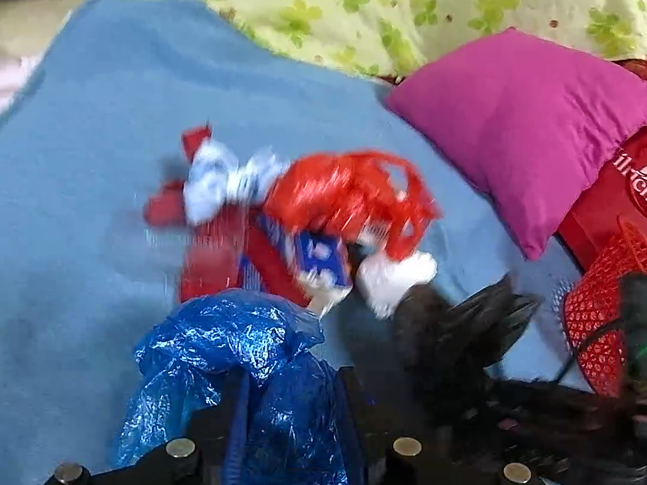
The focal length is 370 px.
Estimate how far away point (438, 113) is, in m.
0.470
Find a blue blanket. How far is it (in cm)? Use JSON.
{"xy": [17, 262], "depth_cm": 21.1}
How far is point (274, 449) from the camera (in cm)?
10.5
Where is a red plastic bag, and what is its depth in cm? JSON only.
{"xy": [349, 195], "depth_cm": 21.6}
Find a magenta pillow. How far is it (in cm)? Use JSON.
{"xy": [524, 129], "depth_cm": 36.8}
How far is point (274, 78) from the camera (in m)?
0.485
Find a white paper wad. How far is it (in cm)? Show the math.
Location: (394, 277)
Opposite edges: (364, 298), (420, 251)
Apparent size = √((420 − 364)² + (298 − 251)²) = 73 px
True size ≈ 5.3 cm
Distance from the camera = focal length × true size / apparent size = 370 × 5.3 / 73 = 26.9 cm
